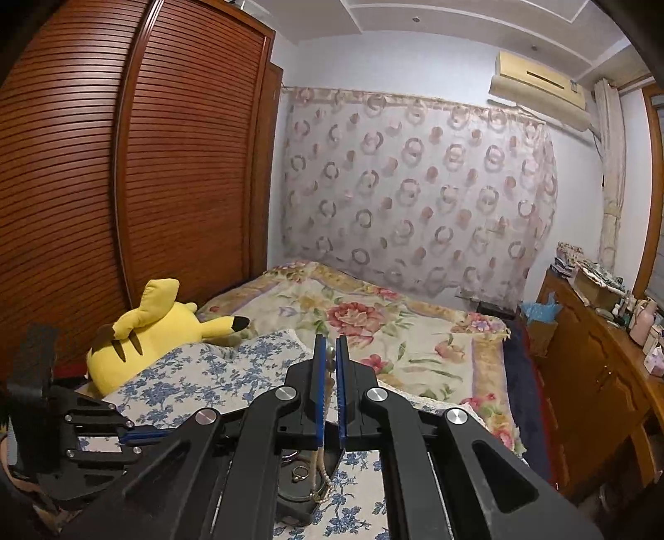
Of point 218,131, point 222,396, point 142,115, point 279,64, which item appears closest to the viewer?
point 222,396

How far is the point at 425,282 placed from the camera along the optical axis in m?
2.01

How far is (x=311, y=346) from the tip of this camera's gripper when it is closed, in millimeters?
827

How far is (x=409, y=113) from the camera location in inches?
62.70

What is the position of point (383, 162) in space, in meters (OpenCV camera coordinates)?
(0.408, -0.914, 1.809)

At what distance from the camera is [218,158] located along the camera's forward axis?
3.165ft

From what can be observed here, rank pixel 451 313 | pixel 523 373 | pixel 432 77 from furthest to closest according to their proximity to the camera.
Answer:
pixel 432 77 → pixel 451 313 → pixel 523 373

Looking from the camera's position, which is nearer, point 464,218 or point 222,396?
point 222,396

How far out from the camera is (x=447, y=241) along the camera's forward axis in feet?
5.99

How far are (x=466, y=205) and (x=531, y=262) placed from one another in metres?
0.71

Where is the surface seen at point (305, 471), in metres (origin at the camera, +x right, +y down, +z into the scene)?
(-0.033, 0.247, 0.263)

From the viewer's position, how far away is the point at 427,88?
1466 millimetres

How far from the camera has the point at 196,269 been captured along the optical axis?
102.9cm

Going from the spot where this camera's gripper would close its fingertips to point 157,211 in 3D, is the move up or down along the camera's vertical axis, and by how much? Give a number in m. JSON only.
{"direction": "up", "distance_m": 0.289}

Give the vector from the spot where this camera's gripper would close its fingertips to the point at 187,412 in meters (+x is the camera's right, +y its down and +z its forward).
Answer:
(-0.224, 0.170, 0.186)

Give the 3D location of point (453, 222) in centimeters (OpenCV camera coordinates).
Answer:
(93.8, -44.1, 176.3)

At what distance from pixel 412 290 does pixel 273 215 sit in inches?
56.30

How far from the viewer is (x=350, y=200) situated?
200.9 cm

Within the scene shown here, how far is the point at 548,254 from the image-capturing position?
1.50m

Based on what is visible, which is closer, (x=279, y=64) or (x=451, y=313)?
(x=451, y=313)

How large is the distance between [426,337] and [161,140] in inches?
52.26

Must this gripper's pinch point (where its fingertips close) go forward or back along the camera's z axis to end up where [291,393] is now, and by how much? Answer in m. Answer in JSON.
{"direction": "back", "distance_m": 0.051}

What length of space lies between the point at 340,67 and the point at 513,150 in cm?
157.1

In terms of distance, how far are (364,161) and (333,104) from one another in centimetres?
57.9

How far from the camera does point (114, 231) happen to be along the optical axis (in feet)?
2.05

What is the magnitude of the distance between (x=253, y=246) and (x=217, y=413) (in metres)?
1.42

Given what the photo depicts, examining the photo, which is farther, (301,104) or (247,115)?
(301,104)
